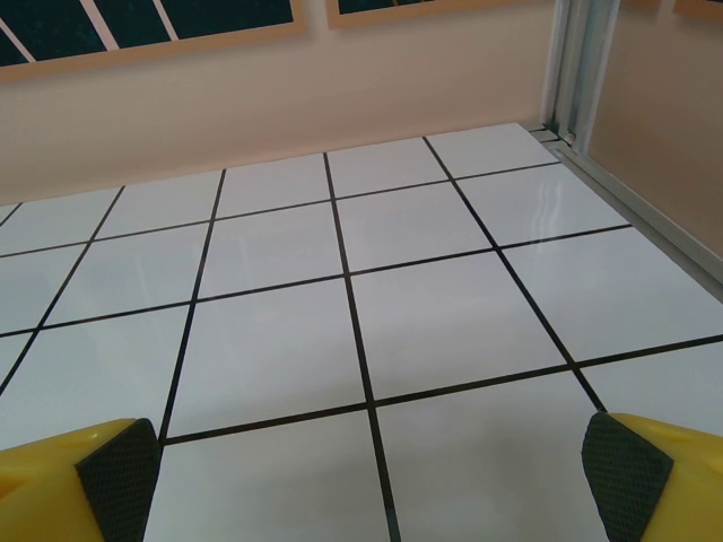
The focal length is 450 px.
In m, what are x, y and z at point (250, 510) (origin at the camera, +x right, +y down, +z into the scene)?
(-0.045, 0.095, 0.180)

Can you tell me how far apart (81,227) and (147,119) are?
0.418 ft

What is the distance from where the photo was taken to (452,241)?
30.8cm

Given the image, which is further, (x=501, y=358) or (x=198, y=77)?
(x=198, y=77)

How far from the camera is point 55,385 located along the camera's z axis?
0.796 feet

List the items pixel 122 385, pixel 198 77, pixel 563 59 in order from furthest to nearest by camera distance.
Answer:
pixel 563 59, pixel 198 77, pixel 122 385

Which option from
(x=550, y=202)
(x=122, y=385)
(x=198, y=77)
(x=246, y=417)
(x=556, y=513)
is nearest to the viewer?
(x=556, y=513)

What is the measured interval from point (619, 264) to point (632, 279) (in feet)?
0.05

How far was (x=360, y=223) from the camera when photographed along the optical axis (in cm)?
33.8

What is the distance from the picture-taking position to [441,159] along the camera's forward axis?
0.41 m

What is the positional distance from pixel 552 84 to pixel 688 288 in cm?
30.0

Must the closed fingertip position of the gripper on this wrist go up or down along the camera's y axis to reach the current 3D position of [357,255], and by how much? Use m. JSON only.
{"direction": "up", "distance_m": 0.048}

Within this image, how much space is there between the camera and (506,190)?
0.35 m

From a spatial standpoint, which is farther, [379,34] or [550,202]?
[379,34]

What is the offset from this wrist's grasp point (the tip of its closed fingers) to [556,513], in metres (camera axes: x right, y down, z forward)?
(0.072, 0.055, 0.074)

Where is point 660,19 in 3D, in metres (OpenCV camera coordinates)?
(0.238, -0.204, 0.351)

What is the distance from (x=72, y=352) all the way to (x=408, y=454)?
0.21m

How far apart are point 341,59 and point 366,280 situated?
0.26 metres

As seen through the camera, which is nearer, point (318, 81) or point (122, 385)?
point (122, 385)

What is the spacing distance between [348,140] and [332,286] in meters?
0.24

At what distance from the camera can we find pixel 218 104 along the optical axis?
0.43 meters

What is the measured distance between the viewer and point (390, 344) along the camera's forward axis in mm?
241

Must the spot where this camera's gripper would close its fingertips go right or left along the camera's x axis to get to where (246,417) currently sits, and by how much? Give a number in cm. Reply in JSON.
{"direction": "left", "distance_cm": 5.7}

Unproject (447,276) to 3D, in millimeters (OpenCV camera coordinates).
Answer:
(54, 0, 280)

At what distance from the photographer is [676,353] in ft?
0.71

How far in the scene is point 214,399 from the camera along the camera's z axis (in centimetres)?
22.5

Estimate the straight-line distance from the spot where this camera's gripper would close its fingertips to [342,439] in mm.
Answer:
115
